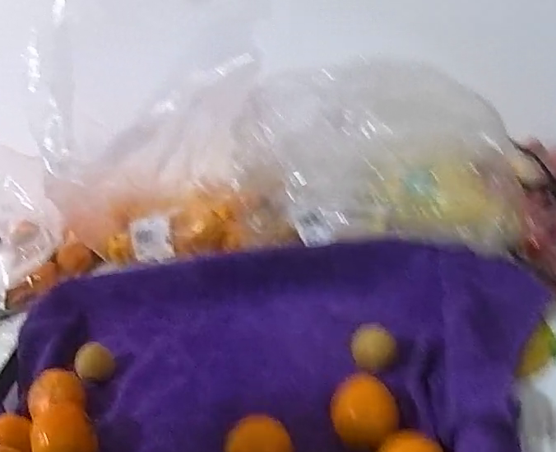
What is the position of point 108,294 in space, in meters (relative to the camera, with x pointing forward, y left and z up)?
(0.403, 0.141, -0.049)

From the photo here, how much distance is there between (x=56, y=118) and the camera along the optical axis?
293mm

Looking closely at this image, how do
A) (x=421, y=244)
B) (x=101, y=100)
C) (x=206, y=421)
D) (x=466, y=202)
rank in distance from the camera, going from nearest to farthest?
(x=206, y=421) < (x=466, y=202) < (x=421, y=244) < (x=101, y=100)

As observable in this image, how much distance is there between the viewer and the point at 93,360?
12.95 inches

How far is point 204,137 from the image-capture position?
38.5 cm

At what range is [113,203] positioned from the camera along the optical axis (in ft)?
1.445

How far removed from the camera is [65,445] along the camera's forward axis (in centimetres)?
24.7

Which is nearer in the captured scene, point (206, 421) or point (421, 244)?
point (206, 421)

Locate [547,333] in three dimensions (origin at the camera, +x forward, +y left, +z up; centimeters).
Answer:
(26.8, -16.1, -5.9)

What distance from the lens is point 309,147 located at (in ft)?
1.144

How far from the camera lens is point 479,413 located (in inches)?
7.44

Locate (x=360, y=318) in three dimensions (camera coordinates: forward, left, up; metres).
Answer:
(0.321, -0.054, -0.060)

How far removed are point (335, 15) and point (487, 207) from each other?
0.258m

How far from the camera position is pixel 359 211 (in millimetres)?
353

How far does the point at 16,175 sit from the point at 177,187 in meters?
0.144

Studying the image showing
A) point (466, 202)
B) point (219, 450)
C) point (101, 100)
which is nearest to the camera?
point (219, 450)

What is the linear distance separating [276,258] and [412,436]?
189mm

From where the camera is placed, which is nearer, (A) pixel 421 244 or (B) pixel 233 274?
(A) pixel 421 244

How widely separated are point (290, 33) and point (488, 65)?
0.609 ft

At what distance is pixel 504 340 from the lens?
261 millimetres

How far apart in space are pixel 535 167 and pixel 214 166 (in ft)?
0.860

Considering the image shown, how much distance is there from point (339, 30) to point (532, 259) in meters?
0.282

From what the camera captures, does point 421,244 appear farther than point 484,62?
No
